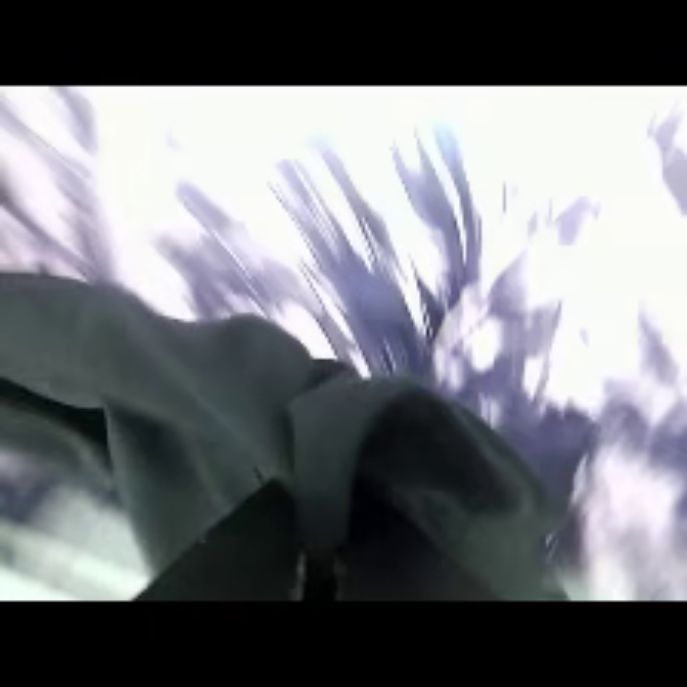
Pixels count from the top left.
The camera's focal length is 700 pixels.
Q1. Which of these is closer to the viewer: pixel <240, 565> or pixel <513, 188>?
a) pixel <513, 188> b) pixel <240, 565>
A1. b

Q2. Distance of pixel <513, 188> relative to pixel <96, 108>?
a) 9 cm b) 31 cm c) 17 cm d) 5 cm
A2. c

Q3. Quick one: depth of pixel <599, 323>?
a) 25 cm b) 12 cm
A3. a

